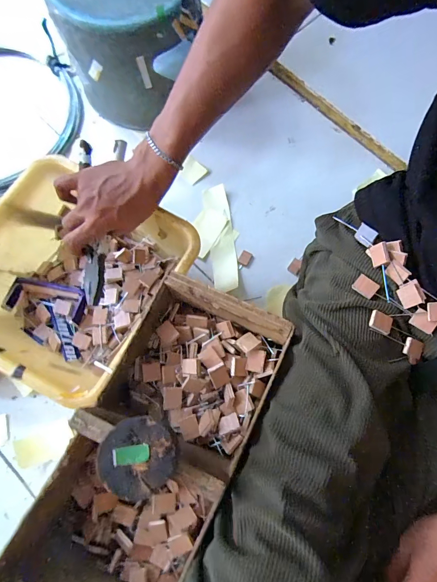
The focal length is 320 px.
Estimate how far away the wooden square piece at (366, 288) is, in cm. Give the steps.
Opposite edges: (355, 280), (376, 294)
True span ≈ 2.7 cm
Span in the image = √((376 - 355)² + (294 - 280)²) = 25 px
Depth = focal length × true span / span in the image = 320 × 2.7 / 25 = 34.6 cm
